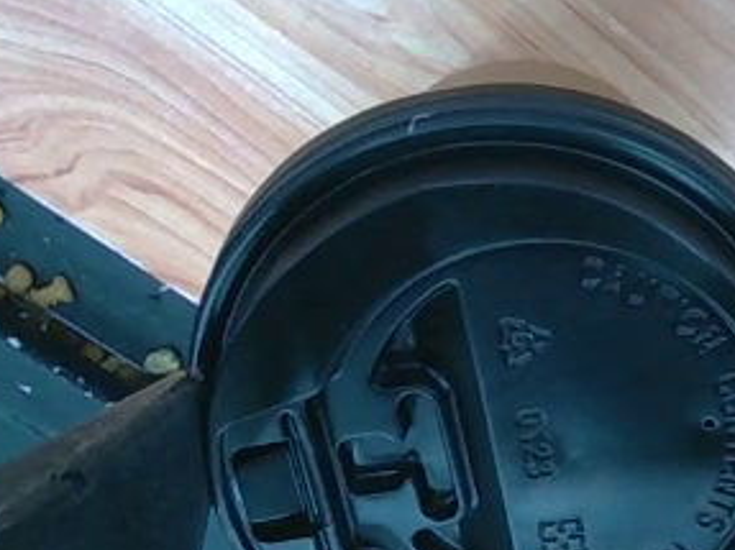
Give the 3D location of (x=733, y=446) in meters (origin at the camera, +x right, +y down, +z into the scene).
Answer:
(0.048, 0.022, 0.138)

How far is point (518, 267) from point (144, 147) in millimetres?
131

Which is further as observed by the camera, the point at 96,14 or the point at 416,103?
the point at 96,14

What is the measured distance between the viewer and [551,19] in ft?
0.716

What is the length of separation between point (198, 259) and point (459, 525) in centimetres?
12.1

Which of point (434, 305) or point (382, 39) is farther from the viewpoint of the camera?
point (382, 39)

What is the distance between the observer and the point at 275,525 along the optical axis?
0.151 meters

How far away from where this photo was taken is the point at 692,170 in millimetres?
135

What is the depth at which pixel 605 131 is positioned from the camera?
134mm

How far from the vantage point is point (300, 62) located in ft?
0.757

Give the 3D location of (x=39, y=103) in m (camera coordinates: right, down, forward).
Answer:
(-0.067, -0.036, 0.244)

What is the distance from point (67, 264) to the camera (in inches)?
10.96

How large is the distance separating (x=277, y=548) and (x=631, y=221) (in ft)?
0.213

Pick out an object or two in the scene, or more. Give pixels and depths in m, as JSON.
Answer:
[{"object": "coffee cup", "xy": [508, 305], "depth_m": 0.136}]

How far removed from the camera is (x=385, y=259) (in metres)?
0.137

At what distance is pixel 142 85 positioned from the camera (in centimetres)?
23.9

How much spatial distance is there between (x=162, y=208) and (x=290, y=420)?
0.372 feet
